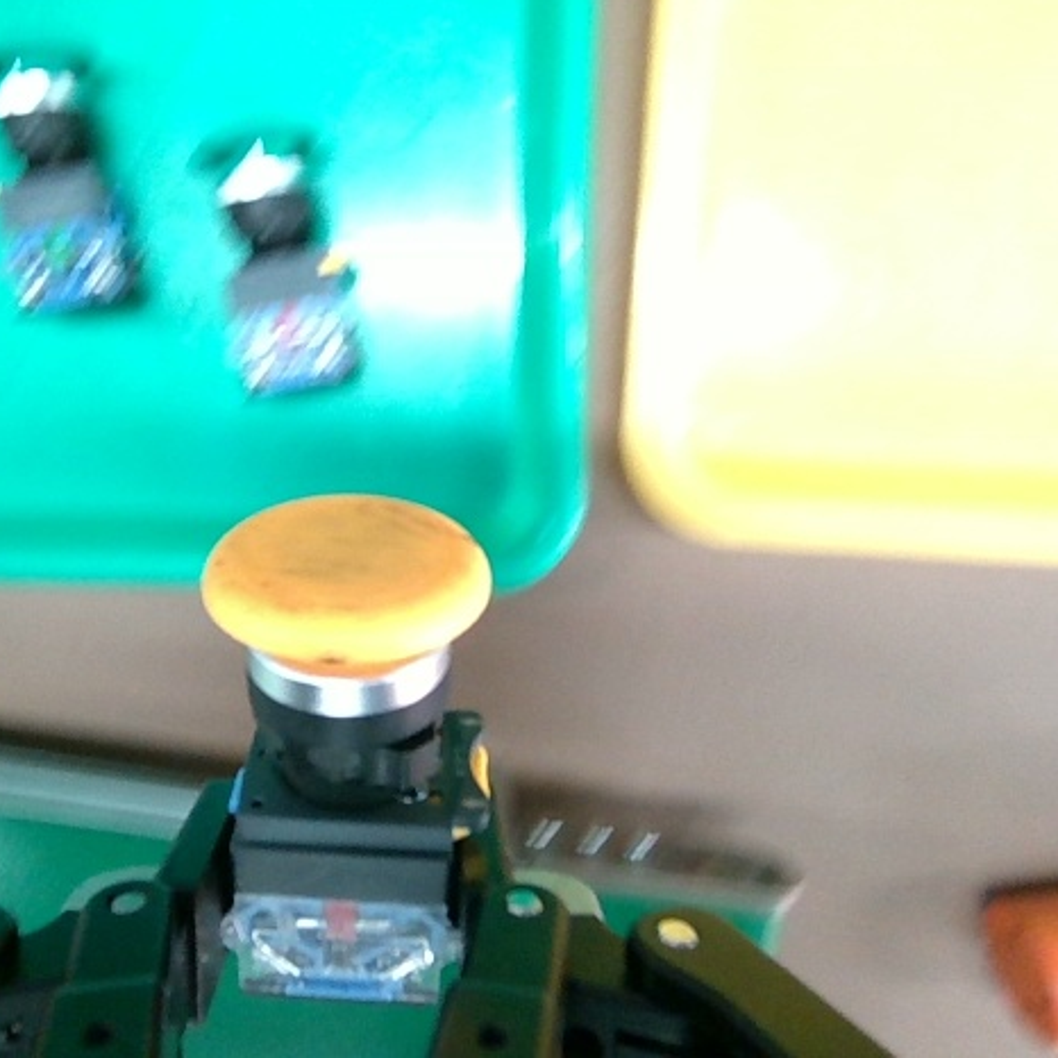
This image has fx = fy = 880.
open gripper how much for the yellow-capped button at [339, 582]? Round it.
Approximately 4 centimetres.

